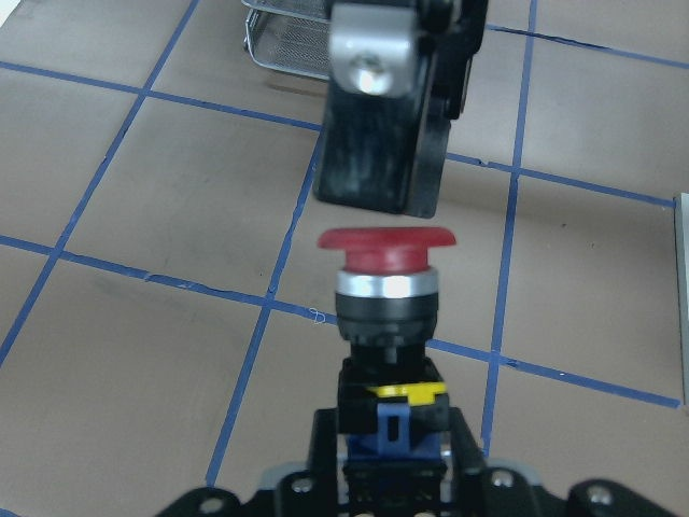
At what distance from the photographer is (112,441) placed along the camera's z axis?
0.461 metres

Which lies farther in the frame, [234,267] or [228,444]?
[234,267]

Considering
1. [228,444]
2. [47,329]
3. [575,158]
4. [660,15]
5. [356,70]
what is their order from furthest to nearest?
[660,15] > [575,158] > [47,329] > [228,444] > [356,70]

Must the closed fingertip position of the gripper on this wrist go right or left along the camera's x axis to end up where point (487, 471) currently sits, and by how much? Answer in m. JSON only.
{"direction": "right", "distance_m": 0.020}

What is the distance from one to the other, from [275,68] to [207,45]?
0.354ft

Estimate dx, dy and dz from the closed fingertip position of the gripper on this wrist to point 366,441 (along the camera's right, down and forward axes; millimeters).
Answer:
(-8, -11, -32)

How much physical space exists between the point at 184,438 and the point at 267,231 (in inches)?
9.00

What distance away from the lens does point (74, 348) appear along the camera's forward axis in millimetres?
496

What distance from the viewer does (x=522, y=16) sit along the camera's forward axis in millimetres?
716

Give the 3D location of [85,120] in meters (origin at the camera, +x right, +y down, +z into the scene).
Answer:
(-0.324, -0.174, 0.618)

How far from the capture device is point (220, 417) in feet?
1.549

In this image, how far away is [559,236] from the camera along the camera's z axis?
565mm

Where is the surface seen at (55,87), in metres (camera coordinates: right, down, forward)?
(-0.374, -0.222, 0.638)

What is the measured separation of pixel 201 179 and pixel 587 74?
0.525m

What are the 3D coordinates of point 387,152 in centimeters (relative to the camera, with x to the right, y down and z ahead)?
(1.0, -2.6, 12.1)

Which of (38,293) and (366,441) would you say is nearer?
(366,441)

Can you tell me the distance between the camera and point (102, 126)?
614 millimetres

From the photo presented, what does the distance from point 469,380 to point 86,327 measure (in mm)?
388

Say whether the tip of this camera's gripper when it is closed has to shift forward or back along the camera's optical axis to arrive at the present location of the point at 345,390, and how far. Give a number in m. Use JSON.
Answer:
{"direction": "back", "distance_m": 0.034}

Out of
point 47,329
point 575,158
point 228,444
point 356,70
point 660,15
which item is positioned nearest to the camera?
point 356,70

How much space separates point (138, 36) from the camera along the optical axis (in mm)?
680

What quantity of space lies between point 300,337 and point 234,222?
6.11 inches

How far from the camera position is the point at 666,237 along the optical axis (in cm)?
56.8

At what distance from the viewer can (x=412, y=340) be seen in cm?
12.6

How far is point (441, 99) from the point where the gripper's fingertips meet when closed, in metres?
0.121

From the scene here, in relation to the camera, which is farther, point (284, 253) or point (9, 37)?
point (9, 37)

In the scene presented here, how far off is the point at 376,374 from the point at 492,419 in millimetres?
394
